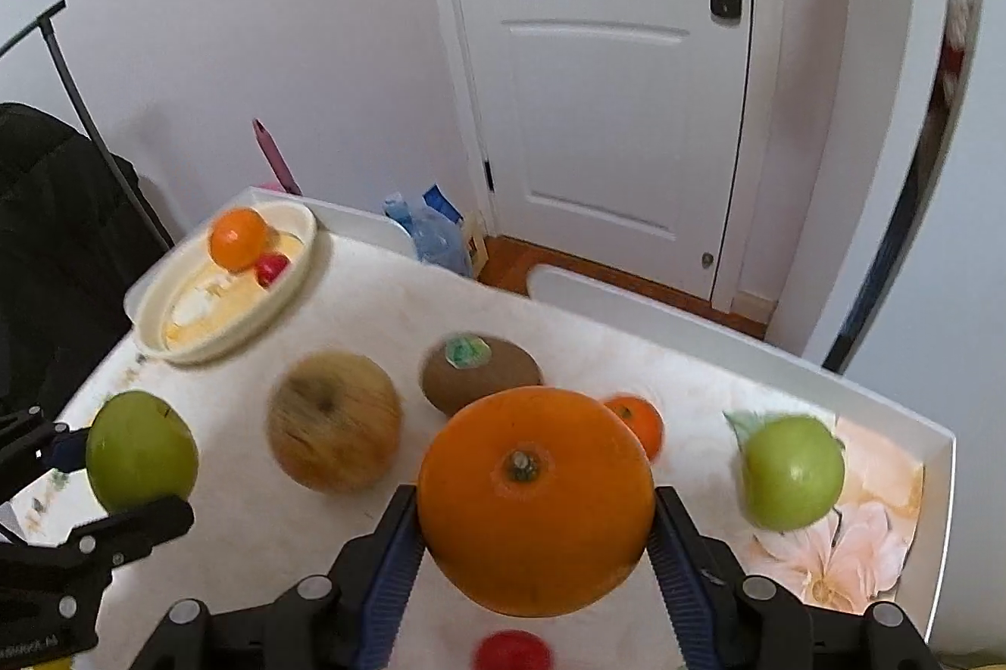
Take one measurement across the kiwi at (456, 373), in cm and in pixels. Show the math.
True size ≈ 5.8 cm
Opposite edges: (420, 386), (523, 350)
Apparent size = √((523 − 420)² + (386 − 350)²) = 109 px
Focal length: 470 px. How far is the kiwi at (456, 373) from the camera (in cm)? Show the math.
Depth = focal length × true size / apparent size = 470 × 5.8 / 109 = 25.0 cm
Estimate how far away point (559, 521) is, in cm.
9.1
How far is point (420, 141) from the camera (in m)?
1.159
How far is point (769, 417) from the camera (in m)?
0.229
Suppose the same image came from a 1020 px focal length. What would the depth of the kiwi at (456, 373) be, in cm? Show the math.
Depth = focal length × true size / apparent size = 1020 × 5.8 / 109 = 54.3 cm
